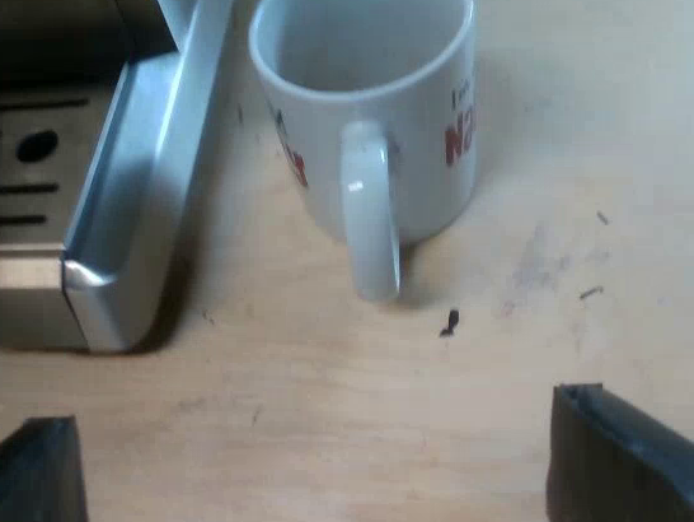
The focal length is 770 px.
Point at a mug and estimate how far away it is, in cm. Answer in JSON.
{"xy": [370, 101], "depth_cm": 26.2}
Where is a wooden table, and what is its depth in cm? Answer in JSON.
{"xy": [300, 381], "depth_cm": 31.2}
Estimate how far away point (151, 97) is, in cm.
34.1
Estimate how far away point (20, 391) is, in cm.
33.6
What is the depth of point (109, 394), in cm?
32.6
